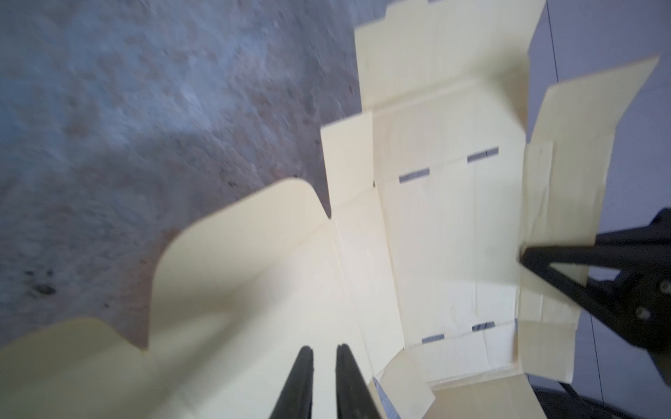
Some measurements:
the point at [150, 234] distance to camera: 12 cm
3D dist the point at [463, 49] to the point at [584, 173]: 11 cm
the point at [367, 326] → the point at [549, 292] length: 14 cm
